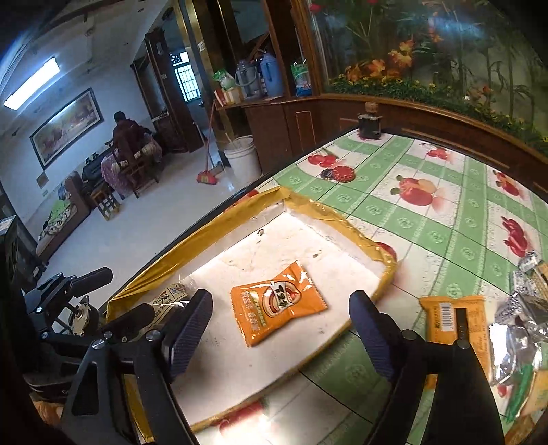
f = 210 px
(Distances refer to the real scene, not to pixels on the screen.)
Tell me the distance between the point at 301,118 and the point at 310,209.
Around 125.9 cm, point to point.
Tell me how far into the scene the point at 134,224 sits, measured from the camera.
I'd say 198.1 cm.
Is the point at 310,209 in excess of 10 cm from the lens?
Yes
